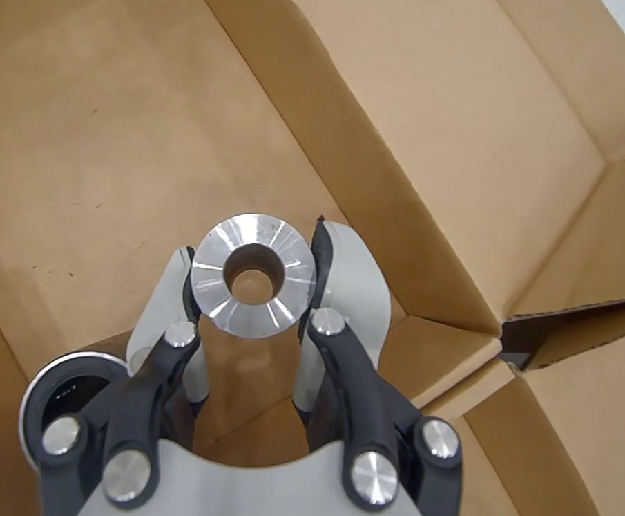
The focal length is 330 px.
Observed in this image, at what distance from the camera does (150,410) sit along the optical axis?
2.59 inches

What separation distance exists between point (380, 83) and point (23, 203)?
0.649ft

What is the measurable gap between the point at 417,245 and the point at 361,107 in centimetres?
6.3

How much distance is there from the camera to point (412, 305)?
0.18m

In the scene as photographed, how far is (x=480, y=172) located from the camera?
0.15 meters

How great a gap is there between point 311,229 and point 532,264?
0.10 meters

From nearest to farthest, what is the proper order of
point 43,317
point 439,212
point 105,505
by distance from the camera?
point 105,505, point 439,212, point 43,317

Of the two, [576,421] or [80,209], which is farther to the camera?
[80,209]

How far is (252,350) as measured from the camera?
0.18 m

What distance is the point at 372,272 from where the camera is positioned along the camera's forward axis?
10.6 cm

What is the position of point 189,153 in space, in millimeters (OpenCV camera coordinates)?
(-71, -60, 180)

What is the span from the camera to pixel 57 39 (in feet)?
0.56

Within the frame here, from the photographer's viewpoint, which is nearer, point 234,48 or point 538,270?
point 538,270

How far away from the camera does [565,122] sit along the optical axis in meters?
0.23

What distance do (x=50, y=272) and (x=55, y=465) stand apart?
147 mm

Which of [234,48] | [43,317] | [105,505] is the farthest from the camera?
[234,48]

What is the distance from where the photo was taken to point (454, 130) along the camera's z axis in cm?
15.3

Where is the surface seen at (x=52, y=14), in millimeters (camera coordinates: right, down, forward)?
(-159, -150, 170)

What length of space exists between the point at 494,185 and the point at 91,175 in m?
0.21

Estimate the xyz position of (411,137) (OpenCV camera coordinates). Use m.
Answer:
(0.039, -0.049, 0.138)

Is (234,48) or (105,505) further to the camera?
(234,48)

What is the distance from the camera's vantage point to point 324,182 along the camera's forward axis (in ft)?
0.63
